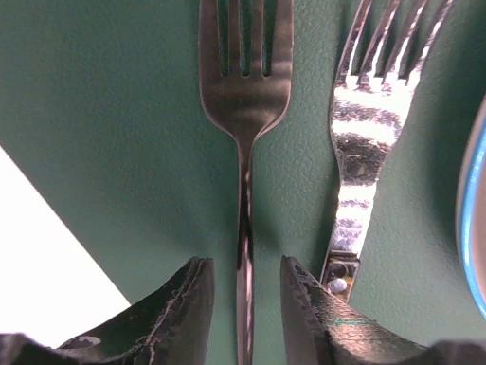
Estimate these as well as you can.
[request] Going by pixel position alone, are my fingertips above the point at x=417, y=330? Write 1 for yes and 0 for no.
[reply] 1
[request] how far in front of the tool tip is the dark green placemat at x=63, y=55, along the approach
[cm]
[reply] 3.1 centimetres
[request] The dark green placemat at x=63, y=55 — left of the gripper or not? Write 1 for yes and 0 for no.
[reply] 1
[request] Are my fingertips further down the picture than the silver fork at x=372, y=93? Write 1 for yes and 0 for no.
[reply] 1
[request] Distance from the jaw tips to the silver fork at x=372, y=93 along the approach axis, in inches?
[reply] 0.9 inches
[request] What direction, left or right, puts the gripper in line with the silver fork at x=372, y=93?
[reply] right
